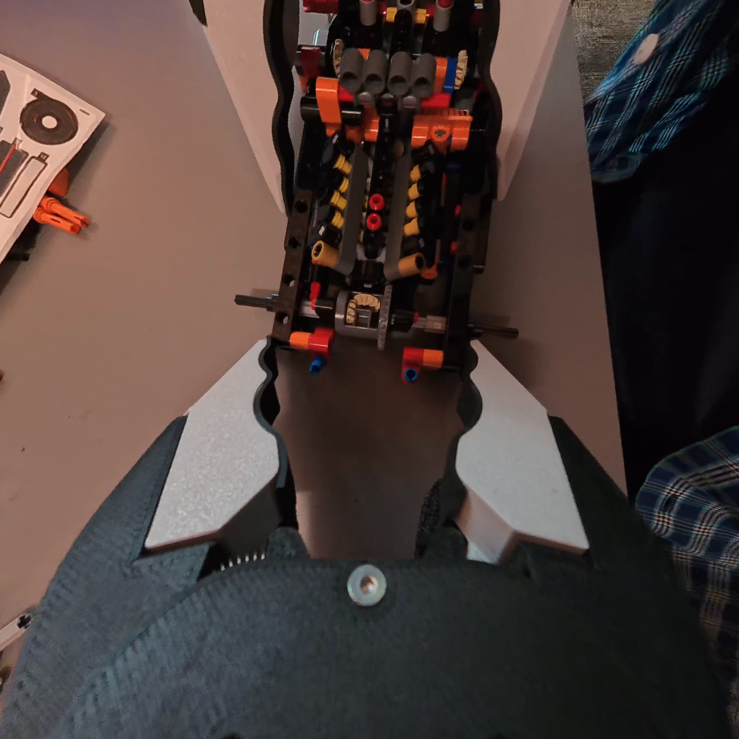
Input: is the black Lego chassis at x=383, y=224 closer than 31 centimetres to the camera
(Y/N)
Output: Y
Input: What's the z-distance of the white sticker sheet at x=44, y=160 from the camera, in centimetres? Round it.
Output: 15
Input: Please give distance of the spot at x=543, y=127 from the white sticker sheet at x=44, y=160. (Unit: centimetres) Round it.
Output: 25
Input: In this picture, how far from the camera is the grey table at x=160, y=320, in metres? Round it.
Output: 0.15
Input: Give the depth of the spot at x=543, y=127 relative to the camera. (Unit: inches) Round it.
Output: 6
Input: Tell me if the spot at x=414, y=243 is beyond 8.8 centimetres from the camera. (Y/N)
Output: Y
